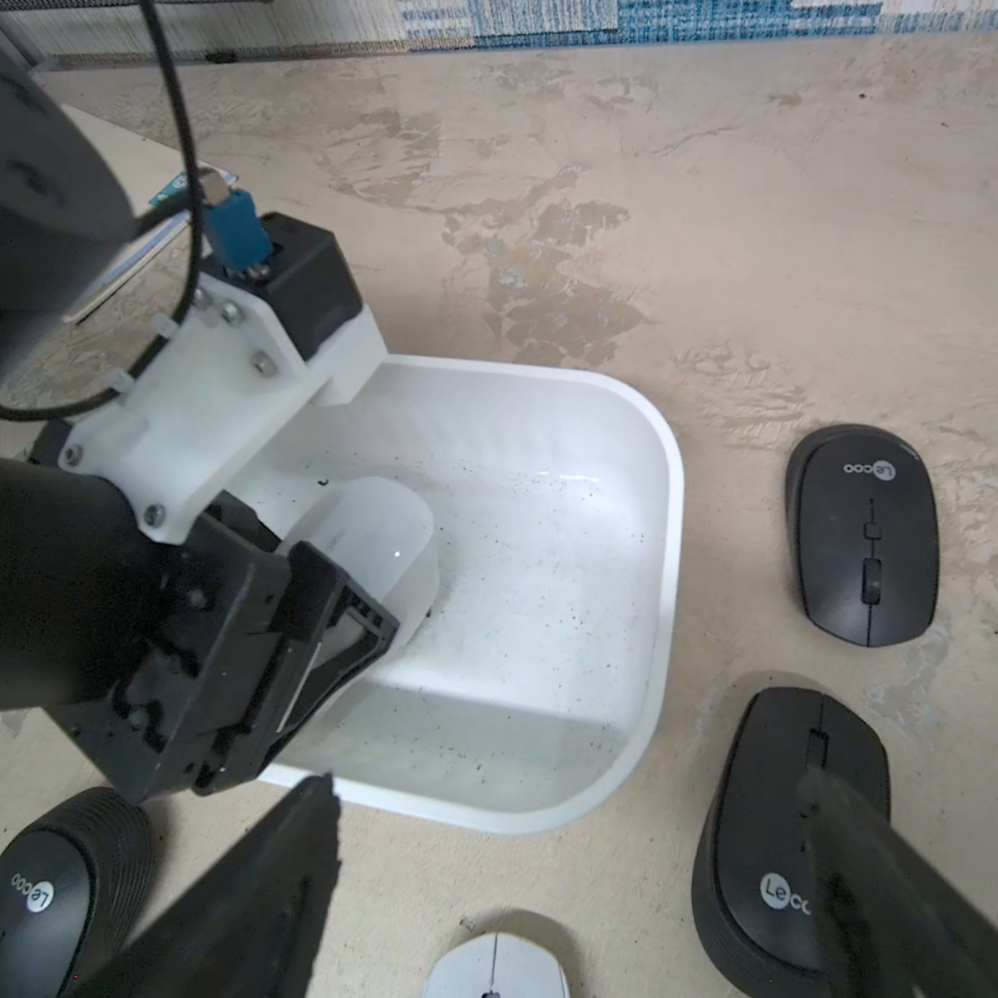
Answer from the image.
The side of the gripper that the black mouse at 858,490 is on is the right.
Lining up the fingers on the white mouse at 498,965 means moving them 2.7 cm to the left and 14.8 cm down.
In the gripper's forward direction, the gap from the tips to the black mouse at 858,490 measures 15.9 cm.
To be level with the white mouse at 498,965, the gripper must still advance 4.9 cm.
